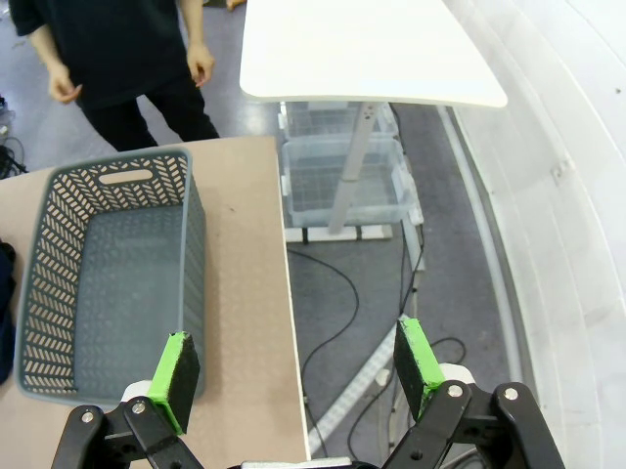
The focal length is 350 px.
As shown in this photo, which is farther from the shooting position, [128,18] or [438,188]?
[438,188]

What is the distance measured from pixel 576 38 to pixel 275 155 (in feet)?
3.618

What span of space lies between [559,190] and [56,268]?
55.36 inches

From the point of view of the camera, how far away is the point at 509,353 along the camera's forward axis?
1.293 m

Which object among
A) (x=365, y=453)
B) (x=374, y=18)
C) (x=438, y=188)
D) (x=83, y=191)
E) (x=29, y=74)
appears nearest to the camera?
(x=83, y=191)

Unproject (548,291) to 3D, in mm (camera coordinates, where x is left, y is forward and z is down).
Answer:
(-893, 1135, 181)

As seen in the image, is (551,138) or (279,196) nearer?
(279,196)

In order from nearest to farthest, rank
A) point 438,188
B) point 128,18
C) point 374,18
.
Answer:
point 128,18 → point 374,18 → point 438,188

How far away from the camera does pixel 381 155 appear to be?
160.7 centimetres

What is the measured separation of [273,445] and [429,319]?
1.100 m

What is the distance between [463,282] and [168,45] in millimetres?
1386

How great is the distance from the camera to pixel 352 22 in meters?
0.753

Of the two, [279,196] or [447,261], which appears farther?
[447,261]

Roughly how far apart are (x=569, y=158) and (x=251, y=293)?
1.143 metres

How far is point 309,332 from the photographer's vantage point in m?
1.315

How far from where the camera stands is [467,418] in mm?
84

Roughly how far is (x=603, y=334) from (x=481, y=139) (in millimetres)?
1074

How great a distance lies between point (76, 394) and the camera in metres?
0.370

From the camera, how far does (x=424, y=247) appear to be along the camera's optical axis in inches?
58.47

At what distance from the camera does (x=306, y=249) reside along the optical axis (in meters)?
1.449

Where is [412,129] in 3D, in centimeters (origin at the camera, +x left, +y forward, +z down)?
(-52.6, 176.9, -60.7)

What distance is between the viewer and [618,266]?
780 mm

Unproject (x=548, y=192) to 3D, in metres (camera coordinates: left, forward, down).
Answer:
(-0.875, 1.112, -0.190)
